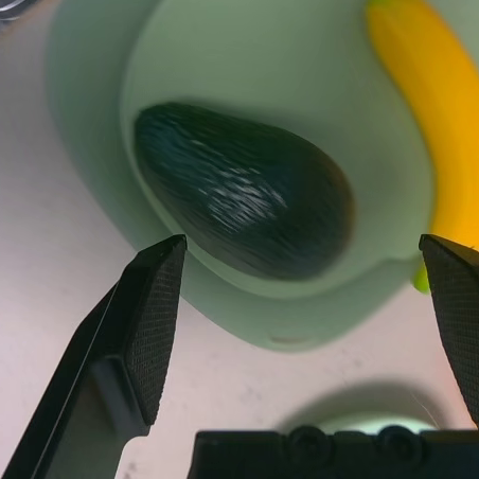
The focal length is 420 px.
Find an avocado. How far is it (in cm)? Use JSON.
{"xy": [242, 191], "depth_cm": 16.7}
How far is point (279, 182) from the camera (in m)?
0.169
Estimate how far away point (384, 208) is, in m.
0.213
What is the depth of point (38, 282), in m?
0.172
